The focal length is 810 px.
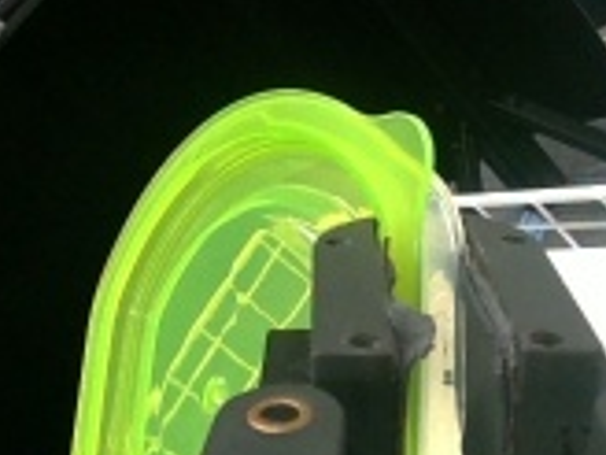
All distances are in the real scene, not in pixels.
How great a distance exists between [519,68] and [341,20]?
13.97 inches

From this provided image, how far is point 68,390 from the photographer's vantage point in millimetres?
1153

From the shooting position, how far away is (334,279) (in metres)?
0.092

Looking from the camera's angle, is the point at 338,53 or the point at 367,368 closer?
the point at 367,368

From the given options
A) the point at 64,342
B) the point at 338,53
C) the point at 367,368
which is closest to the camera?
the point at 367,368

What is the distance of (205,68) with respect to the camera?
1.277m

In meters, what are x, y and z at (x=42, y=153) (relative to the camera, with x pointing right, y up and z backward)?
(-0.358, 0.102, -1.133)

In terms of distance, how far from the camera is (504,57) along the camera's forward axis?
1488 millimetres

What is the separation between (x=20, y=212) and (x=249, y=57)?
0.444 metres

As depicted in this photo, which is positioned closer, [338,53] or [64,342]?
[64,342]

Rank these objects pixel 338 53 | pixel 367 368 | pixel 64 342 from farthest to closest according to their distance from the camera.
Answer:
pixel 338 53 → pixel 64 342 → pixel 367 368

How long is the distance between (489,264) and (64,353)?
113.0cm

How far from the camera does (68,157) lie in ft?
3.785

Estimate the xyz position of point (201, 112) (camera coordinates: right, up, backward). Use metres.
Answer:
(-0.157, 0.180, -1.276)

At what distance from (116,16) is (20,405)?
0.566 metres

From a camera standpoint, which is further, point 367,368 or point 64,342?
point 64,342

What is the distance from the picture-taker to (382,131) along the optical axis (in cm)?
14.9

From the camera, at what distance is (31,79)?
1124 mm

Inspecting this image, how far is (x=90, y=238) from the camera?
1.173 metres

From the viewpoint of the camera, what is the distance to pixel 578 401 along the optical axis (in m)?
0.075

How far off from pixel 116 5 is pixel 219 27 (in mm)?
171

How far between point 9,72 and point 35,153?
0.370 ft

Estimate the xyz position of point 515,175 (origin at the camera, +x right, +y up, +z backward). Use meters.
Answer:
(0.414, 0.101, -1.544)
